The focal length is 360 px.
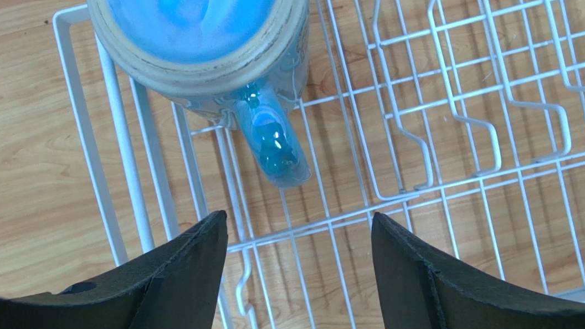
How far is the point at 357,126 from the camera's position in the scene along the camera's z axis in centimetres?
28.0

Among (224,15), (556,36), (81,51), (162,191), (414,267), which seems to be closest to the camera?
(414,267)

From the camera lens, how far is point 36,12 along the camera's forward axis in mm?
303

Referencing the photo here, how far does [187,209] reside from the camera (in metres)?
0.293

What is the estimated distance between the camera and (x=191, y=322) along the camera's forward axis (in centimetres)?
9.7

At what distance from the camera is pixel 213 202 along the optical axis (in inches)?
11.49

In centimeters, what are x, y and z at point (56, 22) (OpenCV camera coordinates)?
(-13.6, -8.2, 21.1)

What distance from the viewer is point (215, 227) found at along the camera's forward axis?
124 mm

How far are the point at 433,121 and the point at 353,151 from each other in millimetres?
66

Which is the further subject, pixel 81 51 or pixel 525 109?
pixel 81 51

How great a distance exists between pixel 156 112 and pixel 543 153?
12.14 inches

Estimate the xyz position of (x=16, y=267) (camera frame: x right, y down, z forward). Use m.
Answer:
(-0.230, 0.086, 0.300)

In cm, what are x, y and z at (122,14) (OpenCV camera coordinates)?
(-6.2, -5.5, 13.3)

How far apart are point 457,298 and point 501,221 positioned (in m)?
0.252

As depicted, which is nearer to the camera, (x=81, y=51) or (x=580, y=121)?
(x=580, y=121)

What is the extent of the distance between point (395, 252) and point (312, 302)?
198 mm

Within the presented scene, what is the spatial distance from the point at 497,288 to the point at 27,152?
0.350 meters

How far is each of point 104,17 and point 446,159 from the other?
0.800 feet

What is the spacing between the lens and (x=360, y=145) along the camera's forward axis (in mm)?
281

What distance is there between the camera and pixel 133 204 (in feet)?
0.489

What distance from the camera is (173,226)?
0.627 feet

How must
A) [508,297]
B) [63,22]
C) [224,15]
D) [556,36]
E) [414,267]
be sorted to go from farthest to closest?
[556,36] > [63,22] > [224,15] > [414,267] > [508,297]

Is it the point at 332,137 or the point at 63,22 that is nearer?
the point at 63,22
